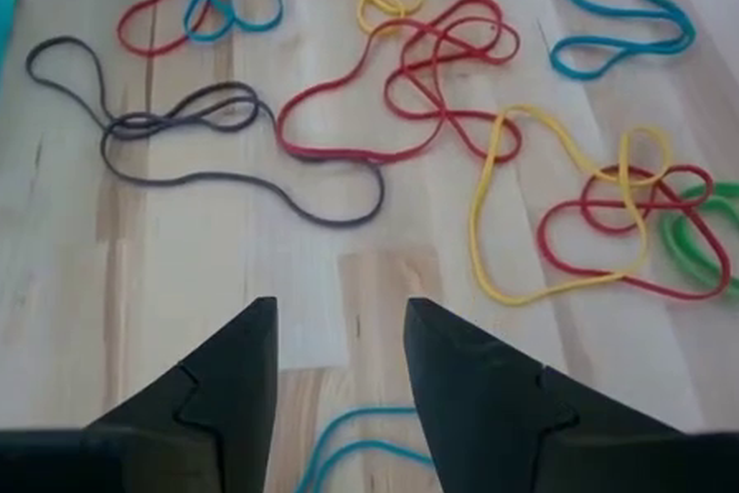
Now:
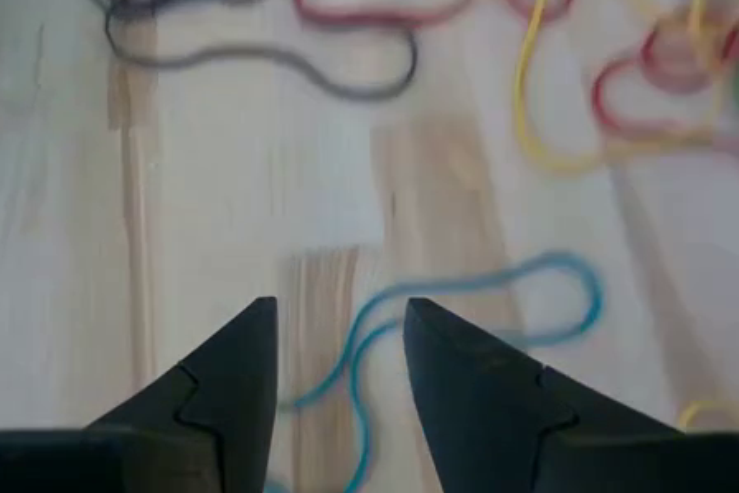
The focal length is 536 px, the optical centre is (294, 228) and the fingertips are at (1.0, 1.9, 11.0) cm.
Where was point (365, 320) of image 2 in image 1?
[328, 440]
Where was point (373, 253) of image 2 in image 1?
[337, 376]
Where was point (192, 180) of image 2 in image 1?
[171, 295]
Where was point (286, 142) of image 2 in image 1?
[261, 264]
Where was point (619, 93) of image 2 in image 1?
[561, 232]
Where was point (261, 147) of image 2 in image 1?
[237, 267]
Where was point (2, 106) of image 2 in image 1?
out of view
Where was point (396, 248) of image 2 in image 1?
[359, 371]
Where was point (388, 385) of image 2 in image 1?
out of view
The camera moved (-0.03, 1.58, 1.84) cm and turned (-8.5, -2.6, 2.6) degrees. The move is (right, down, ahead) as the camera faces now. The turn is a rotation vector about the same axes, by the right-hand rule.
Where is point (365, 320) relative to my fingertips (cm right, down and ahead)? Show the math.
In image 1: (328, 440)
Lens distortion: small
With the camera's turn undone = (328, 440) rotated by (8.5, 2.6, -2.6) degrees = (358, 351)
Parallax in y = 351 - 320 = 31 px
Pixels from centre = 351 - 228 = 123 px
Depth = (focal length · move down - pixels from centre · move ahead) / parallax = (536 · 1.58 - 123 · 1.84) / 31 = (846.88 - 226.32) / 31 = 620.56 / 31 = 20.0 cm
Right of the camera = (x - centre x) · depth / focal length = (365 - 294) · 20.0 / 536 = 2.6 cm
Down from the camera = (y - centre y) · depth / focal length = (320 - 228) · 20.0 / 536 = 3.4 cm
Offset = (right, down, depth) - fingertips = (2.6, 3.4, 20.0) - (1.0, 1.9, 11.0) = (1.6, 1.5, 9.0) cm
If I closed now, would that point be between the fingertips? no
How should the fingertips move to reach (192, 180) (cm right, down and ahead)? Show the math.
In image 1: (171, 295)
Lens distortion: small
With the camera's turn undone = (171, 295) rotated by (8.5, 2.6, -2.6) degrees = (199, 220)
Parallax in y = 220 - 180 = 40 px
Pixels from centre = 220 - 228 = -8 px
Depth = (focal length · move down - pixels from centre · move ahead) / parallax = (536 · 1.58 - (-8) · 1.84) / 40 = (846.88 - (-14.72)) / 40 = 861.6 / 40 = 21.5 cm
Right of the camera = (x - centre x) · depth / focal length = (192 - 294) · 21.5 / 536 = -4.1 cm
Down from the camera = (y - centre y) · depth / focal length = (180 - 228) · 21.5 / 536 = -1.9 cm
Offset = (right, down, depth) - fingertips = (-4.1, -1.9, 21.5) - (1.0, 1.9, 11.0) = (-5.1, -3.8, 10.5) cm
If I closed now, would that point be between the fingertips? no
